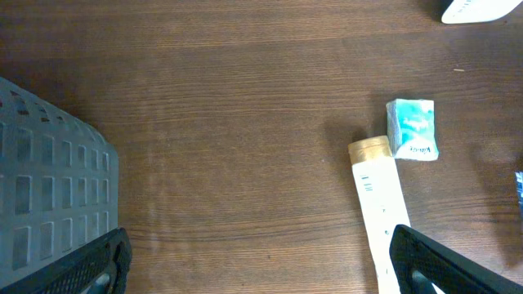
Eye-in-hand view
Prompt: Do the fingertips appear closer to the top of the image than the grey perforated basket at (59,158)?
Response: No.

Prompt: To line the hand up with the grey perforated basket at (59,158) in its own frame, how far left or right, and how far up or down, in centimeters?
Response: Move the gripper 17.2 cm left and 3.4 cm down.

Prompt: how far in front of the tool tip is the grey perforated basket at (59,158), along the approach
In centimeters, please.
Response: Close to 12.4 cm.

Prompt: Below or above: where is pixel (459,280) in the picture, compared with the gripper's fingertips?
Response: Pixel (459,280) appears below the gripper's fingertips in the picture.

